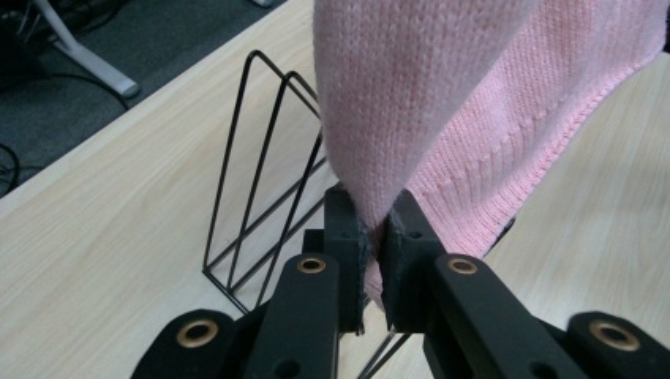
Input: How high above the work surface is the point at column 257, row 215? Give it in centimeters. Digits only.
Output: 0.0
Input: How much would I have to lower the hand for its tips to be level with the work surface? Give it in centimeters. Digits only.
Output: 20.8
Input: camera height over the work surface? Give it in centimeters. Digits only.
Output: 31.0
